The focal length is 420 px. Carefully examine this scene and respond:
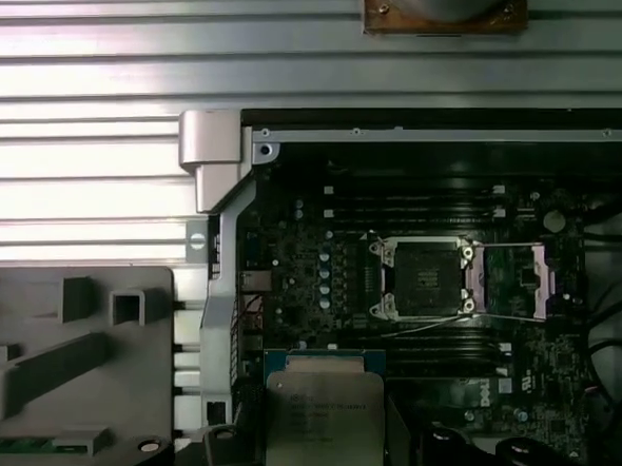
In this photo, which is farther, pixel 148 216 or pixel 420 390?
pixel 148 216

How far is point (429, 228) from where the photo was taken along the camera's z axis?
0.375 metres

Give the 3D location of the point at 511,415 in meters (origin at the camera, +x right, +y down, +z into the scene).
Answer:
(0.177, 0.162, 0.369)

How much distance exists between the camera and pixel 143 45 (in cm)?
40.5

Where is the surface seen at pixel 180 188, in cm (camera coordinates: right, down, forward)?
(-12.4, -4.3, 39.6)

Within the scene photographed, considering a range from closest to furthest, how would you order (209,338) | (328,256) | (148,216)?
(209,338), (328,256), (148,216)

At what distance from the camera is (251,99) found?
40.3 centimetres

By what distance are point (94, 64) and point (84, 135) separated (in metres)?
0.071

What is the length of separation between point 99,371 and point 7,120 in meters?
0.259

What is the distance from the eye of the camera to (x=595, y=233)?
39.2 cm

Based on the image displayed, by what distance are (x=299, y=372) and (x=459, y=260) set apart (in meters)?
0.261

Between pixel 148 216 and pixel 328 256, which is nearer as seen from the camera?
pixel 328 256

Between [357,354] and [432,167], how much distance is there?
0.217 meters

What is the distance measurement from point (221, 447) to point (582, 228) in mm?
390

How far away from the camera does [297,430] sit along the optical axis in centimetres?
14.9

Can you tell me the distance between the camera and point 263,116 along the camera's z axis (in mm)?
227

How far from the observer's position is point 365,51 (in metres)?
0.409

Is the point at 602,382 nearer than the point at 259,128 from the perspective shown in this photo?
No

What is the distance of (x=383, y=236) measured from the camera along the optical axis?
375mm

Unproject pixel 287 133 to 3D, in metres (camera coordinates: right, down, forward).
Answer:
(-0.013, -0.054, 0.229)

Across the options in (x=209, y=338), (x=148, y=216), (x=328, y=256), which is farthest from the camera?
(x=148, y=216)

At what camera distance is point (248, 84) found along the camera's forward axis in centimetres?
40.4

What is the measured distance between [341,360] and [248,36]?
1.164 ft
